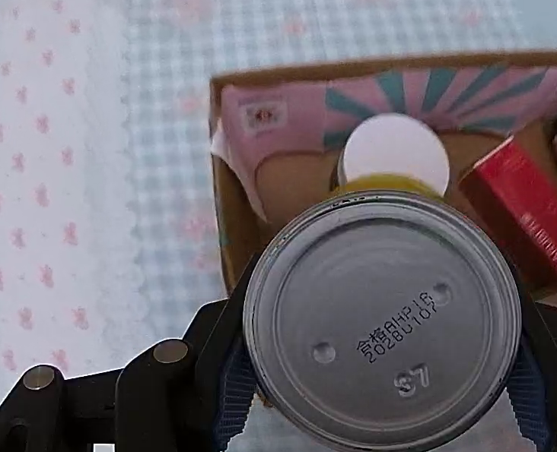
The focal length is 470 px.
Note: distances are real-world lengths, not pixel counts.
Give an estimate of the distance between the spot at pixel (258, 124) and the spot at pixel (404, 323).
Answer:
21.0 cm
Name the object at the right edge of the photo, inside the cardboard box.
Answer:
A small red box.
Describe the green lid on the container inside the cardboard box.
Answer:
The lid is white, not green.
Depth to the spot at pixel (66, 109), please.
Answer:
33.3 cm
whether the red box seen at (528, 213) is farther from the viewer than the can seen at (381, 323)
Answer:
Yes
Depth of the spot at pixel (404, 323) from the viewer?
Answer:
8.2 cm
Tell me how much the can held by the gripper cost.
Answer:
Can't tell from the photo.
